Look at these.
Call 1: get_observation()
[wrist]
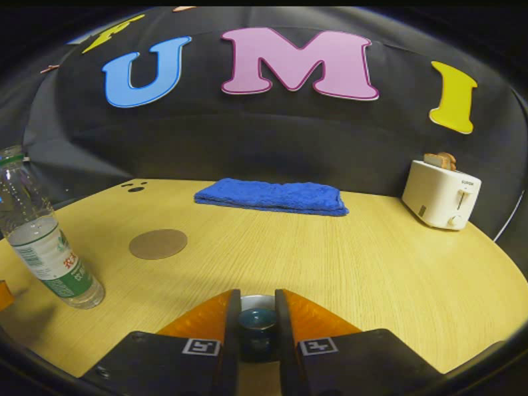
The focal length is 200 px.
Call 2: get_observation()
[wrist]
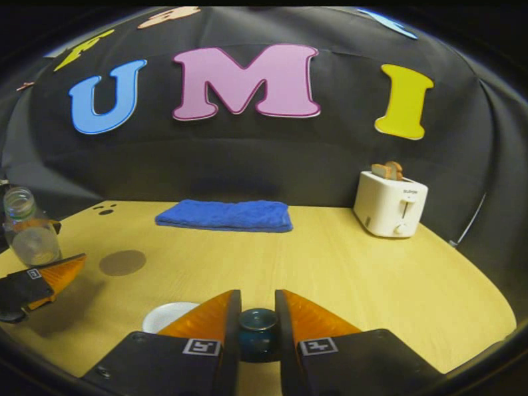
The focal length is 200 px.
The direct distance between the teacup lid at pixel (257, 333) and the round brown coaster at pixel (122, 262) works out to thirty-five centimetres.
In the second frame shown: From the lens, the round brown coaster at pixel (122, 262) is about thirty centimetres away.
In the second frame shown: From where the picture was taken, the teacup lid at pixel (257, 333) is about nine centimetres away.
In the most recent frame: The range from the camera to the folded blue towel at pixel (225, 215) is fifty-two centimetres.
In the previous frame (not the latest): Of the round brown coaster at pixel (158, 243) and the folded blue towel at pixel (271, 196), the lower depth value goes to the round brown coaster.
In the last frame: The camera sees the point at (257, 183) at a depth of fifty-nine centimetres.
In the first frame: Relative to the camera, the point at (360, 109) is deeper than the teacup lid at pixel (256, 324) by thirty-two centimetres.
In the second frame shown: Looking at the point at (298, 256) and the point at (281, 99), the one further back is the point at (281, 99).
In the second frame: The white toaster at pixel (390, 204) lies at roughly thirty-nine centimetres from the camera.
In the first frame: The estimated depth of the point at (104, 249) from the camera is twenty-six centimetres.
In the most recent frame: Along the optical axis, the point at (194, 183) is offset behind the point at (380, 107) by eighteen centimetres.
